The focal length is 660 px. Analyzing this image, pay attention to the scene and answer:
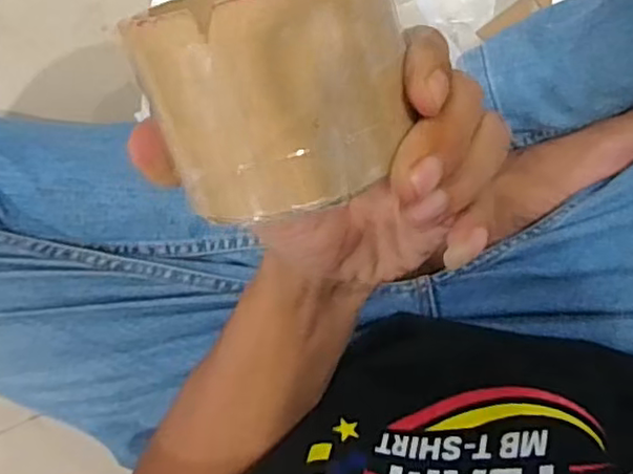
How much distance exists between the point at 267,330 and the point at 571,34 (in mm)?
293

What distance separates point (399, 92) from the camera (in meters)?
0.199

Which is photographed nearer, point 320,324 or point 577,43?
point 320,324

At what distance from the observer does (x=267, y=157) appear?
190 millimetres

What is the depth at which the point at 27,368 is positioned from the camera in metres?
0.477

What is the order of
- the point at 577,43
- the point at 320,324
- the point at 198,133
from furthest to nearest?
1. the point at 577,43
2. the point at 320,324
3. the point at 198,133

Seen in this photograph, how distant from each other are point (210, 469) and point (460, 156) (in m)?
0.242

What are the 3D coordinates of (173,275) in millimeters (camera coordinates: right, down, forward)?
(-90, 22, 466)

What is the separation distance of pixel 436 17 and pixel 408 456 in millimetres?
338

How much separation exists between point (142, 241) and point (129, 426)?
12.5 centimetres

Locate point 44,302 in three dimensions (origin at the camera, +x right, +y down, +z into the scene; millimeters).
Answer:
(-167, 38, 461)

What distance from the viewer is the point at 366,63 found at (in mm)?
188

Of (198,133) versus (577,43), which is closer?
(198,133)

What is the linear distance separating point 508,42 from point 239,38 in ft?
1.105

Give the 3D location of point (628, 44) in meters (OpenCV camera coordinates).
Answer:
(0.215, -0.132, 0.416)

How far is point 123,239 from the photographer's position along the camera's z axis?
466 mm

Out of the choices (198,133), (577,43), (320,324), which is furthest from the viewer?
(577,43)

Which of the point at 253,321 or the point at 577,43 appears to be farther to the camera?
the point at 577,43

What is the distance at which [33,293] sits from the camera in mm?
459

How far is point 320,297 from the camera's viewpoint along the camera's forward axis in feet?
1.052

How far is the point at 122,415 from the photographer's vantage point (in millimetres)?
488

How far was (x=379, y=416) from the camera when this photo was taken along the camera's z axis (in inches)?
14.96

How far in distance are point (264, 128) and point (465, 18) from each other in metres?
0.389
